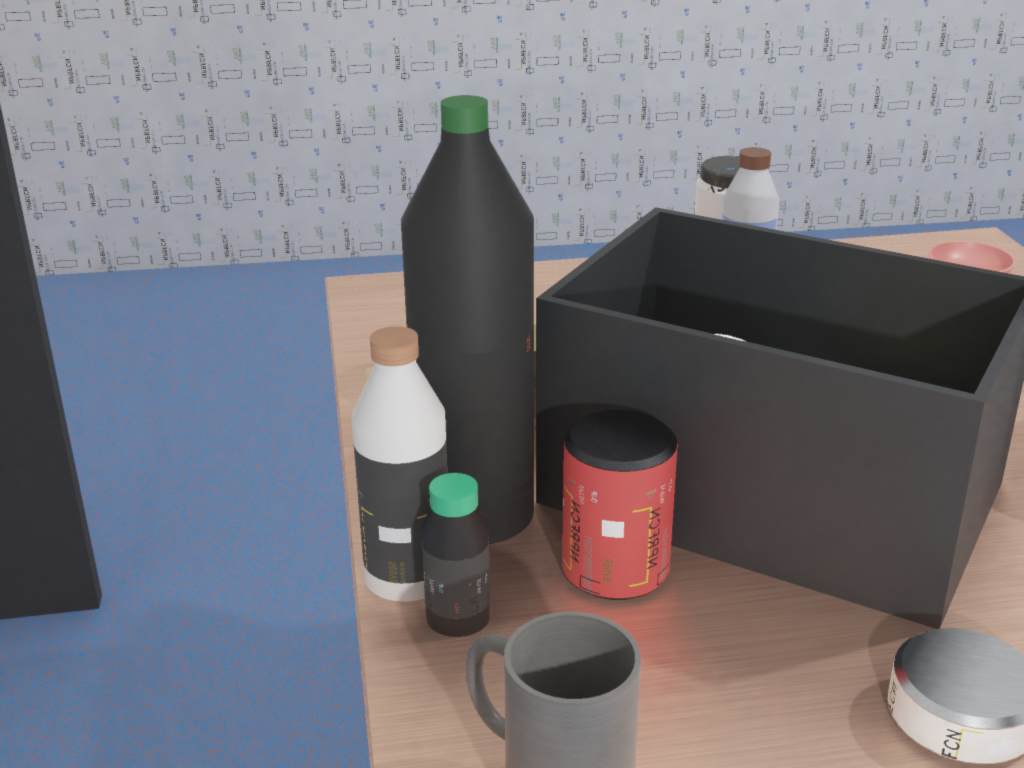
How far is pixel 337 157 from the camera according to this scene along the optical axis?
3209 millimetres

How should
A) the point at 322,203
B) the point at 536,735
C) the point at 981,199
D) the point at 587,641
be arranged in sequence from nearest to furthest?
the point at 536,735
the point at 587,641
the point at 322,203
the point at 981,199

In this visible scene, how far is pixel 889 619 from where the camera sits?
828mm

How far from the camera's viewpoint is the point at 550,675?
0.69 metres

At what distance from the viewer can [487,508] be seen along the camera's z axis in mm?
890

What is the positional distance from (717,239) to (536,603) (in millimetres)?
336

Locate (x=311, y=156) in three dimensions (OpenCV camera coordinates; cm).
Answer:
(-50.9, -57.8, 319.8)

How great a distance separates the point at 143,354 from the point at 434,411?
220.6 centimetres

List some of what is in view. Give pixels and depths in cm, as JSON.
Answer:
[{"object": "bottle", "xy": [456, 558], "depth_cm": 78.6}, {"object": "can", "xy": [618, 503], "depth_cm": 80.6}]

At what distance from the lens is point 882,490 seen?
79.6 cm

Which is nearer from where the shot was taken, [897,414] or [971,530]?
[897,414]

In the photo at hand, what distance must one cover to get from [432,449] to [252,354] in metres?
2.12

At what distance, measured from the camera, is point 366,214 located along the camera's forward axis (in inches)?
129.59

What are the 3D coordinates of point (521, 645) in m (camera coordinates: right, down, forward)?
(0.005, 0.139, 0.668)

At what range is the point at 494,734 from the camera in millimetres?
740

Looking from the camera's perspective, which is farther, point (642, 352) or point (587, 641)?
point (642, 352)

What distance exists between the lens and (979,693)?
717 mm

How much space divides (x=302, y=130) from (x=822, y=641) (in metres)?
2.59
